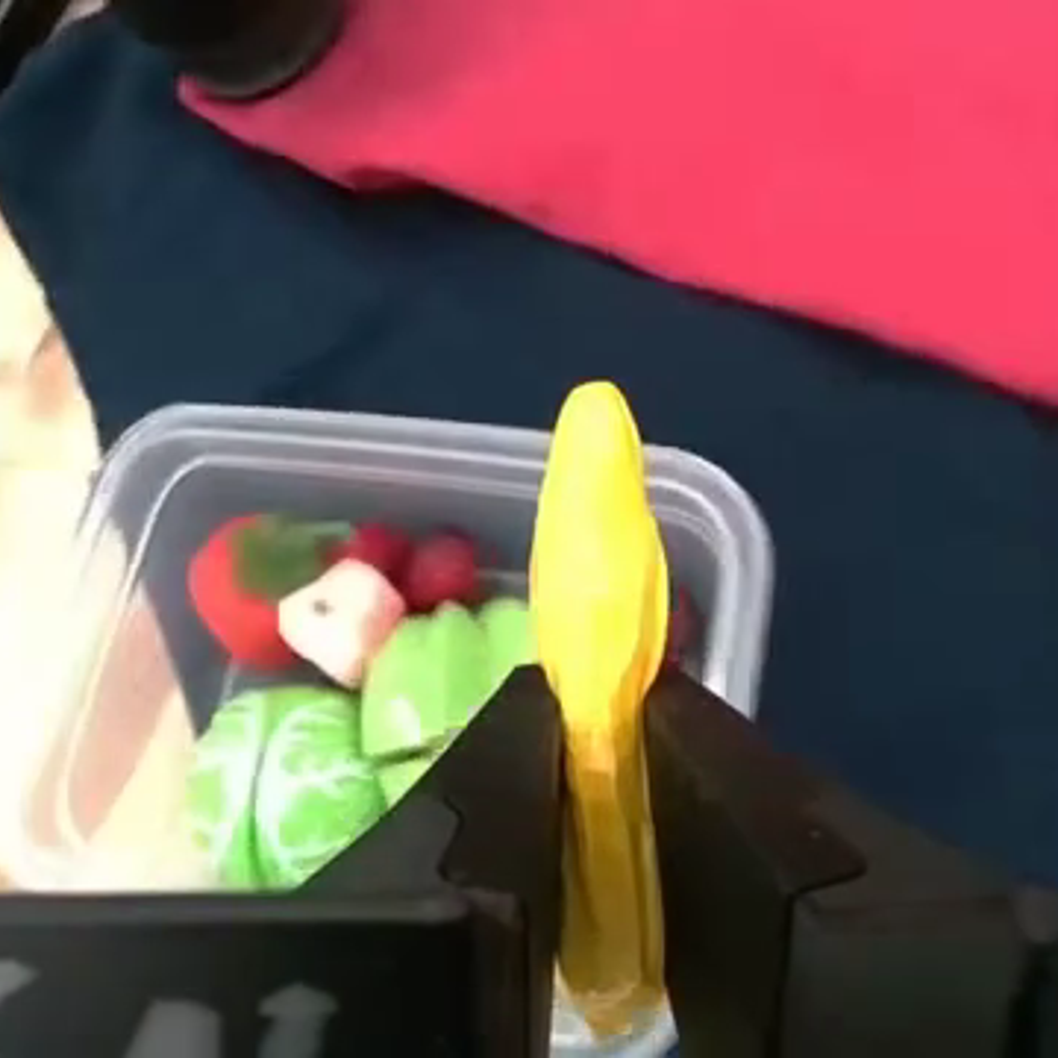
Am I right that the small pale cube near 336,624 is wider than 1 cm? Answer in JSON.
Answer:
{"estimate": true}
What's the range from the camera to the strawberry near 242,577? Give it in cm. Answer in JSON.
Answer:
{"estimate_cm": 24.9}
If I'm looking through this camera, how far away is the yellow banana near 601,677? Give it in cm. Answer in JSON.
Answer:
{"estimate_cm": 9.6}
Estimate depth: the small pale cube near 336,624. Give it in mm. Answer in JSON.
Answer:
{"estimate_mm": 231}
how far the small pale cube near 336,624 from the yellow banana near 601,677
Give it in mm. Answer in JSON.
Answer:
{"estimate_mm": 144}
